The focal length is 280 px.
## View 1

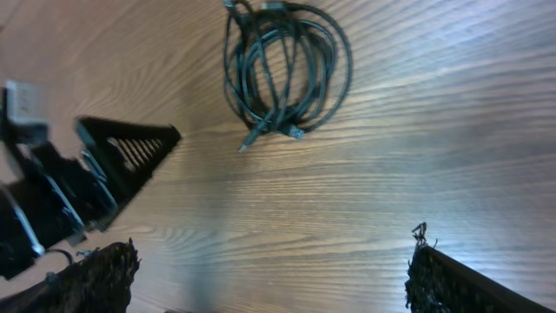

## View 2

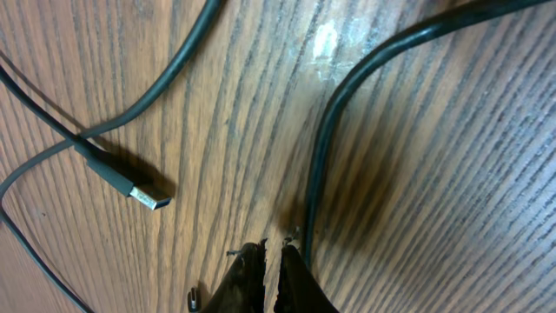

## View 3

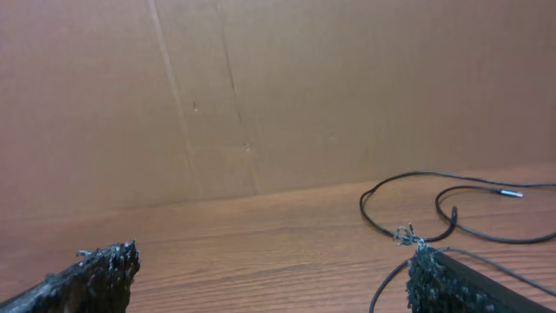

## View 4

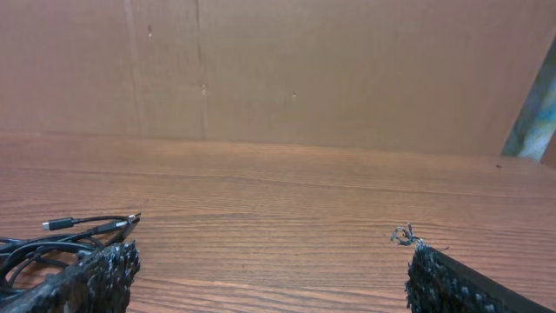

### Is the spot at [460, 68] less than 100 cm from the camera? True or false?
true

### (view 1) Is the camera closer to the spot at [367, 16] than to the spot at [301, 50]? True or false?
true

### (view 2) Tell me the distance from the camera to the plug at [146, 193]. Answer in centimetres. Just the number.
11.9

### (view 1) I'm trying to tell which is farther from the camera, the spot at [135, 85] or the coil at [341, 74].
spot at [135, 85]

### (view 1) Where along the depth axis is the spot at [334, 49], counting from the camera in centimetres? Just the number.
28.3

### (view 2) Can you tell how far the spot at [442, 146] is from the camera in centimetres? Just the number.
7.6

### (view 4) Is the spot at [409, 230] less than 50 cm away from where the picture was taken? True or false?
true

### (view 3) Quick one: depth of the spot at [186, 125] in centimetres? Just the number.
64.4

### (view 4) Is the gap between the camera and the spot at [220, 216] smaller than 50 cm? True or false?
true

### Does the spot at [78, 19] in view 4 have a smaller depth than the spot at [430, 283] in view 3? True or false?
false

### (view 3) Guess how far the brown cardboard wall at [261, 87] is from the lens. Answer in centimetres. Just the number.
59.3

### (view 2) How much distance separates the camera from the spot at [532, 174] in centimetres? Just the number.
7.1

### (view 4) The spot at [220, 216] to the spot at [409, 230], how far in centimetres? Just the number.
26.2

